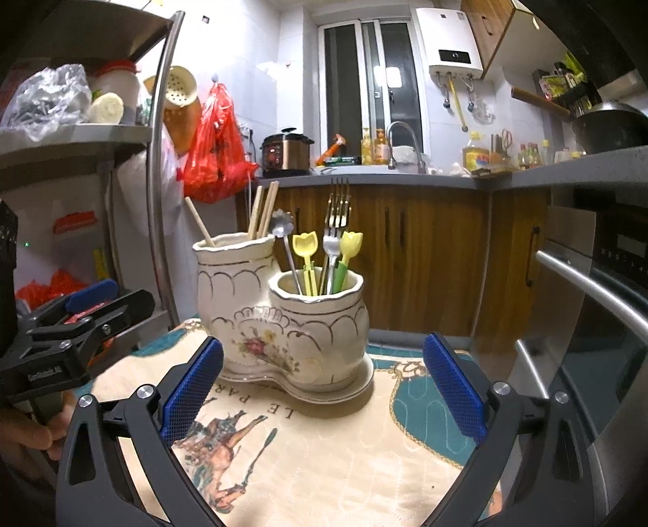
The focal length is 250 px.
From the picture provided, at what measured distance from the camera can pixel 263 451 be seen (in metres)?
0.160

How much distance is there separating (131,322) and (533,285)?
0.708 metres

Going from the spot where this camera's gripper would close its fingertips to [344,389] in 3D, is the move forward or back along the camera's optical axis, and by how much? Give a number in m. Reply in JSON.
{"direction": "forward", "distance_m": 0.081}

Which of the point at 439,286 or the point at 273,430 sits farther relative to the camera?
the point at 439,286

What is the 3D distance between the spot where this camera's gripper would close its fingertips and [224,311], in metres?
0.115

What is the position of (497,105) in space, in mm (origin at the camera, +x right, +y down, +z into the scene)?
(1069, -1007, 1015)

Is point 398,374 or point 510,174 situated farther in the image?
point 510,174

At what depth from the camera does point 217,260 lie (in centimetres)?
19.8

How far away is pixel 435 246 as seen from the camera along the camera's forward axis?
3.113 ft

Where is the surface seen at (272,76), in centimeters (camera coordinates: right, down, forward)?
(-36.1, -133.0, 133.3)

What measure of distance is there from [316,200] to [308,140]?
16.14 inches

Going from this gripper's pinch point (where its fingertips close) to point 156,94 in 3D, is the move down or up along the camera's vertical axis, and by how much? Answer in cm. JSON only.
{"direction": "up", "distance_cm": 44.2}

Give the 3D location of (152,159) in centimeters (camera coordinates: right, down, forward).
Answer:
(-38.6, -24.4, 42.2)

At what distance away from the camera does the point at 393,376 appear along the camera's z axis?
0.251m

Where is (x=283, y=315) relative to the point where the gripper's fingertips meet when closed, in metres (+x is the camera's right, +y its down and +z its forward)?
(-0.033, 0.001, 0.065)

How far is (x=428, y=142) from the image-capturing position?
1.347 metres

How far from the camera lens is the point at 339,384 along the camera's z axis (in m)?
0.209

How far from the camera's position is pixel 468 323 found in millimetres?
981

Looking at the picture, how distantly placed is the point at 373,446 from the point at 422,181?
3.051ft

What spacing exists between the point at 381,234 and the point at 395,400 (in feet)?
2.837

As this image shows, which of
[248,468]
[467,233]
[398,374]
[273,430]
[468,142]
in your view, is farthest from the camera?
[468,142]

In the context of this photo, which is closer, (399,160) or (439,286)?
(439,286)

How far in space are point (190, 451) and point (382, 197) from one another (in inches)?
39.55

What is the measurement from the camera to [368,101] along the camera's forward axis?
58.54 inches

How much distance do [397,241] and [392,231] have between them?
4.5 centimetres

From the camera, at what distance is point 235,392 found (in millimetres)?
229

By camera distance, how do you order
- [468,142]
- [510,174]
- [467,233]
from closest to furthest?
1. [510,174]
2. [467,233]
3. [468,142]
